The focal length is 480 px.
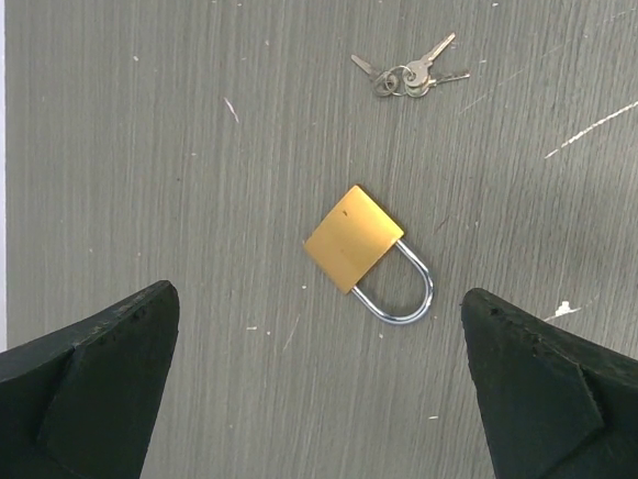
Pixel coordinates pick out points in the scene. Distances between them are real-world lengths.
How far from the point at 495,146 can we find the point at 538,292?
0.098 metres

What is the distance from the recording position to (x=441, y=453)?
13.62 inches

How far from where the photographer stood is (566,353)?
89 mm

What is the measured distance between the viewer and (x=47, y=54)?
0.505 meters

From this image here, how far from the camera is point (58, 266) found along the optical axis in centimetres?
53.5

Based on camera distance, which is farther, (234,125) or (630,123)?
(234,125)

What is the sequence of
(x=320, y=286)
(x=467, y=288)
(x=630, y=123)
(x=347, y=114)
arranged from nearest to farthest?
(x=630, y=123) → (x=467, y=288) → (x=347, y=114) → (x=320, y=286)

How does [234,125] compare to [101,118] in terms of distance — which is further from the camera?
[101,118]

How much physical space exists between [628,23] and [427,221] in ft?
0.536

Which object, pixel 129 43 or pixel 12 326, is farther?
pixel 12 326

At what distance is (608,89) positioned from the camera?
0.273m

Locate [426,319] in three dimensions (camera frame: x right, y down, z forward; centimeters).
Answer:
(7.7, 5.7, 34.0)

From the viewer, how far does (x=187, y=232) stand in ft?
1.436

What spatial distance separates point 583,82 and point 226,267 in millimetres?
302

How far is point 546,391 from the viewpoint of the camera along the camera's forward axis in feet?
0.301

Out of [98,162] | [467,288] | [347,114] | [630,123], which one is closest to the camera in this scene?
[630,123]

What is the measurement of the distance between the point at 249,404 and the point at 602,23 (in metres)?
0.387

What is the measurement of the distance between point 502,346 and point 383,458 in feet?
0.965

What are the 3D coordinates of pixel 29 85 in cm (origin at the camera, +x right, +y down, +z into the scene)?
(-32.1, -17.1, 52.5)

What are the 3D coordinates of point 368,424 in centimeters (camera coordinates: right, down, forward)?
(3.9, 14.5, 37.2)

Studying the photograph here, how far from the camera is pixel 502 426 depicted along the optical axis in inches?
4.49

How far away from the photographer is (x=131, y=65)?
44.8 cm

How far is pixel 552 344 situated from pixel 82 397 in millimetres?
93
